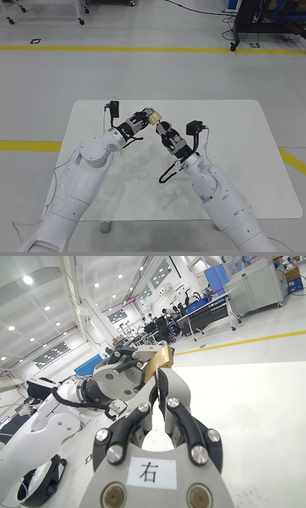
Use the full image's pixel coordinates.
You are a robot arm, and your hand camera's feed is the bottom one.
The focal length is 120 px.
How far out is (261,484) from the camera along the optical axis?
0.485 ft

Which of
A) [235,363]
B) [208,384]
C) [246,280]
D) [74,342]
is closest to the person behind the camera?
[208,384]

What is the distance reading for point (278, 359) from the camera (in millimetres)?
1104

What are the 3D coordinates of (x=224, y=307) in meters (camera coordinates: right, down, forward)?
(1.501, -1.407, 2.349)

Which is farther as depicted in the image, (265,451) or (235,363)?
(235,363)

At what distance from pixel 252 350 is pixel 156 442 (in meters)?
1.789

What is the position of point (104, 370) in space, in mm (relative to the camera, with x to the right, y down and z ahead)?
(-81, -6, 187)

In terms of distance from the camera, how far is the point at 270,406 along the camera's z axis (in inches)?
9.09

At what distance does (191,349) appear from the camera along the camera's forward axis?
2.859 metres

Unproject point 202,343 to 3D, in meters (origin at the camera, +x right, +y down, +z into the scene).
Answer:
(1.173, -0.728, 2.714)

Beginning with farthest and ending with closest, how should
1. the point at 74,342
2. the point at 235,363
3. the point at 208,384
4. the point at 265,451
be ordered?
the point at 74,342 > the point at 235,363 > the point at 208,384 > the point at 265,451

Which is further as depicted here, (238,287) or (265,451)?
(238,287)

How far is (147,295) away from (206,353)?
237.25 inches

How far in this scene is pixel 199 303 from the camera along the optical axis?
2665 mm

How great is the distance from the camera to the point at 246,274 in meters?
2.040

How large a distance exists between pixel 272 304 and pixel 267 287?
40.3cm

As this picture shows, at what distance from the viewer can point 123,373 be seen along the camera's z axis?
0.192 meters

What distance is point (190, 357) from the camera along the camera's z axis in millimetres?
2466

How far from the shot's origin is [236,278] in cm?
219.3

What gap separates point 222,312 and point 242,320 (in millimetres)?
477

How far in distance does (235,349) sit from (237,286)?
1.508m

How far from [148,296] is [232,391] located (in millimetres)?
7599
